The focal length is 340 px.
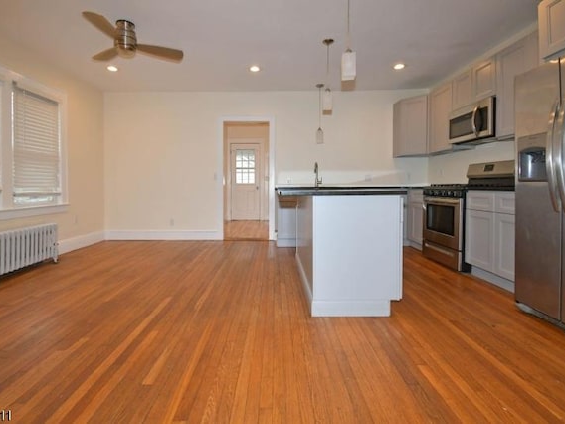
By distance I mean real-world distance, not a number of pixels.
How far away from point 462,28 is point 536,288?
266 cm

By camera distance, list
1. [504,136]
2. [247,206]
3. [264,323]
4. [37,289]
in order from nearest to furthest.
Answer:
[264,323]
[37,289]
[504,136]
[247,206]

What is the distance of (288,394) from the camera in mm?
1485

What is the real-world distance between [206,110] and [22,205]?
120 inches

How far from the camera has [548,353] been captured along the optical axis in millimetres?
1876

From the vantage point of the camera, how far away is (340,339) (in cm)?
204

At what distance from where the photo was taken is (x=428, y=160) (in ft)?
18.8

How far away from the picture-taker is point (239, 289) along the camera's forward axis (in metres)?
3.05

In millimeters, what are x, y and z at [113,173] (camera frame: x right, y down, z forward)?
(-2880, -654, 5793)

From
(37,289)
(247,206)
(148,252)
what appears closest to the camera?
(37,289)

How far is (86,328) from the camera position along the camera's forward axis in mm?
2146

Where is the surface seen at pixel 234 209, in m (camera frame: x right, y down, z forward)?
(-1.32, -0.07, 9.29)

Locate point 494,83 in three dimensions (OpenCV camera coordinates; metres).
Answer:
(2.23, -1.35, 3.63)

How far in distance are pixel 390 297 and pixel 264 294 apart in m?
1.04

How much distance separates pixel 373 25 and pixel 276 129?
2.65 m

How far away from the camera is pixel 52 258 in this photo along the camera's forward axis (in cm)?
409

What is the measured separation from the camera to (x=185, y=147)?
5819mm

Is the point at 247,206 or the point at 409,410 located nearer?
the point at 409,410

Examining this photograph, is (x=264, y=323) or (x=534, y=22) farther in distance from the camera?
(x=534, y=22)

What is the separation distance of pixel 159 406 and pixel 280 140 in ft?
16.0

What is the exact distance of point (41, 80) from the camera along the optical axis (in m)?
4.15

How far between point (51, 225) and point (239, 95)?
3417 millimetres

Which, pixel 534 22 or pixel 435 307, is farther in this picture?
pixel 534 22
